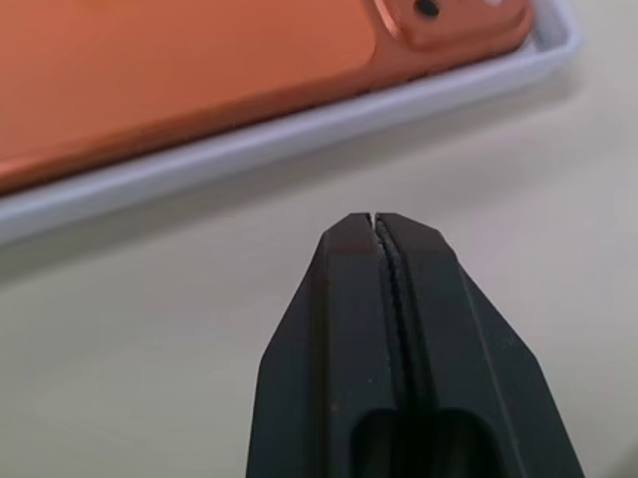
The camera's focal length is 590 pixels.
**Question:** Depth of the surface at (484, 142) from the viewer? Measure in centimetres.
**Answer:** 16.5cm.

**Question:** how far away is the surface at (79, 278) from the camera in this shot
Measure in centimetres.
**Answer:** 13.3cm.

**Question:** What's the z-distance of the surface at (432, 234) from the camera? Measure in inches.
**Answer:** 3.2in.

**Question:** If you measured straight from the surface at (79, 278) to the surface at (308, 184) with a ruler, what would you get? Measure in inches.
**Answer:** 2.3in.

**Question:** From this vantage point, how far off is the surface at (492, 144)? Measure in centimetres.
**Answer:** 16.5cm.

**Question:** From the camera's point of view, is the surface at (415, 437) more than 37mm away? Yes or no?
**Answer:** Yes.

